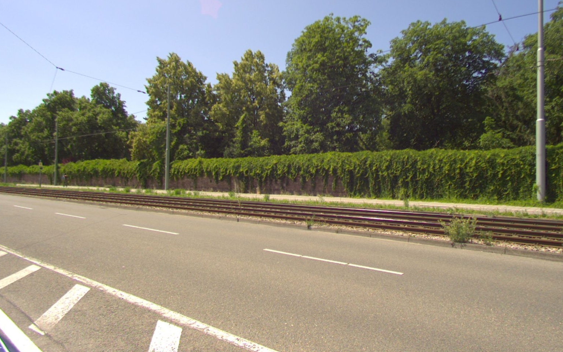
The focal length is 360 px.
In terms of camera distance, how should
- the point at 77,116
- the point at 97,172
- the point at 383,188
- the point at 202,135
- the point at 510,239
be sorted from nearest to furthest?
1. the point at 510,239
2. the point at 383,188
3. the point at 202,135
4. the point at 97,172
5. the point at 77,116

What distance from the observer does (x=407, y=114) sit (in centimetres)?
2597

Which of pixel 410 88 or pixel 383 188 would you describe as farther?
pixel 410 88

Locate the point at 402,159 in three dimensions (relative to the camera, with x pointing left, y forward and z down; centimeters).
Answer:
(-710, 2118, -97)

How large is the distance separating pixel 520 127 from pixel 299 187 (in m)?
28.1

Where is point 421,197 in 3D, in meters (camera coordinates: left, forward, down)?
(-7.99, 20.49, 1.18)

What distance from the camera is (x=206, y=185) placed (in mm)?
33847

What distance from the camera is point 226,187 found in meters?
32.0

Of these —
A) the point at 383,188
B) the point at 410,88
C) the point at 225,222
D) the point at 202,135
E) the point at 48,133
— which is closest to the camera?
the point at 225,222

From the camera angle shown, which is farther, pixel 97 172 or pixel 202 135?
pixel 97 172

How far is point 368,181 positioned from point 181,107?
28.0 m

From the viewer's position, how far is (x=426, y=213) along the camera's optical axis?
15130 mm

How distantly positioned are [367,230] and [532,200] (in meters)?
11.0

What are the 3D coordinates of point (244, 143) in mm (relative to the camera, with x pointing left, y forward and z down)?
(3386, 33509, -2913)

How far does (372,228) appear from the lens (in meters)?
11.0

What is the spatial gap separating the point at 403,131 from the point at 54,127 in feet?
214

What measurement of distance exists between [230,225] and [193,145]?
95.2 ft

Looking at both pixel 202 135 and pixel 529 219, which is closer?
pixel 529 219

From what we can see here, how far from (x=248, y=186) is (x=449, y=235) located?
72.0 feet

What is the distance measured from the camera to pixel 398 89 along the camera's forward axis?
29.0m

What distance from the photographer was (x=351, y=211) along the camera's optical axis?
16721 mm

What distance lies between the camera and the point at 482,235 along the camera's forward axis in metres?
7.67

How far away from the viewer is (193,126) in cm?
4008
